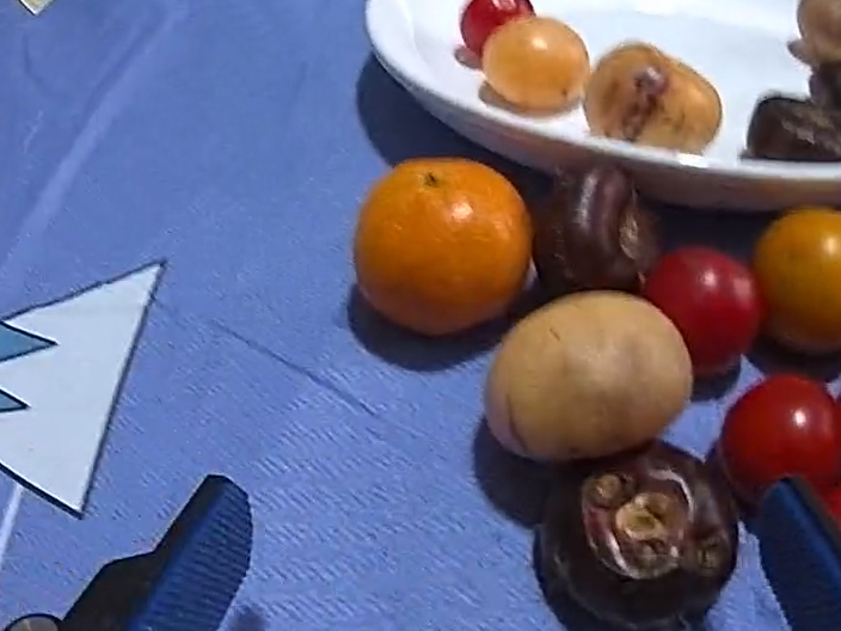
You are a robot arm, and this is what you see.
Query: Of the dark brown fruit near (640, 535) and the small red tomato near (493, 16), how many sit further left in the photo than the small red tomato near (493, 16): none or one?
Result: none
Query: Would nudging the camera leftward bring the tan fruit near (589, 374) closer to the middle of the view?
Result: no
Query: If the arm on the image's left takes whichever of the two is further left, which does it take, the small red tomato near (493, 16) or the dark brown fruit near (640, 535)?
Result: the small red tomato
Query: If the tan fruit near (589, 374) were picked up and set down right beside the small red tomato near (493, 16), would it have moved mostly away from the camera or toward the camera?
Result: away from the camera
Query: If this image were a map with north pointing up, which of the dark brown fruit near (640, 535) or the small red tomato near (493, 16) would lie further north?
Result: the small red tomato
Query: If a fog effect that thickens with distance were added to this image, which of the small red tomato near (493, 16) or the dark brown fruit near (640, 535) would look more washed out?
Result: the small red tomato
